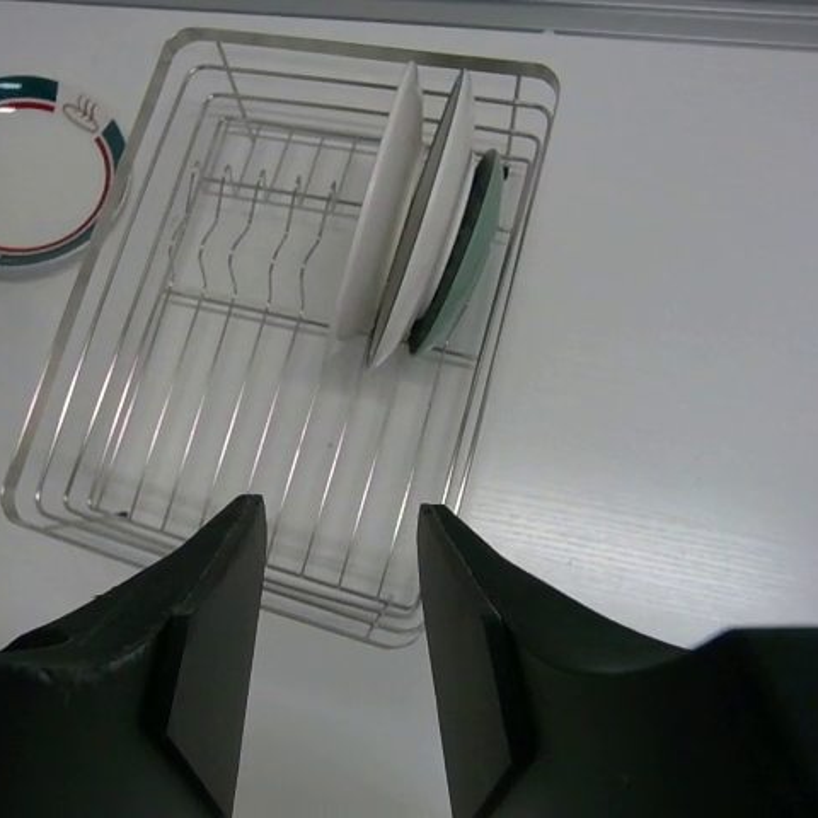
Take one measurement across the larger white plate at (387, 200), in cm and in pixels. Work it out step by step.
True size ≈ 16.0 cm
Opposite edges: (349, 337), (418, 79)
Size in pixels = √((418 - 349)² + (337 - 79)²) = 267 px
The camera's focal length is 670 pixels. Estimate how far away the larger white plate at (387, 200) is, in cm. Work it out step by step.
Depth = focal length · true size / size in pixels = 670 · 16.0 / 267 = 40.1 cm
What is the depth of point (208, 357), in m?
0.577
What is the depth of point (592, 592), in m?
0.480
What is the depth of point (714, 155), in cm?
53.3
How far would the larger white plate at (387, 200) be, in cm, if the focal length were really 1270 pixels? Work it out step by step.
Depth = focal length · true size / size in pixels = 1270 · 16.0 / 267 = 76.1 cm
